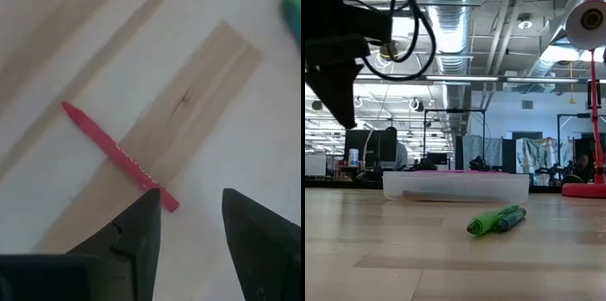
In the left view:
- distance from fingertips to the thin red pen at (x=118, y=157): 63 mm
